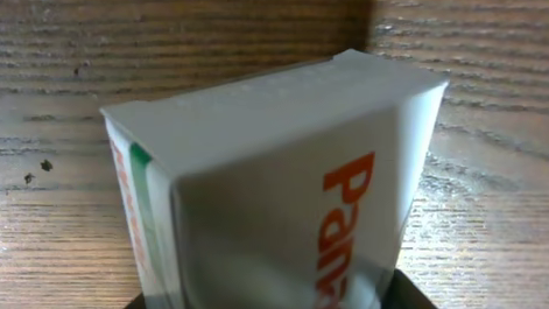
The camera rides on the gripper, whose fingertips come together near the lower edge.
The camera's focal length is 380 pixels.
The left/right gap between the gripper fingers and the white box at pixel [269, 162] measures 0.002 m right.
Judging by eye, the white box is 0.053 m from the camera.
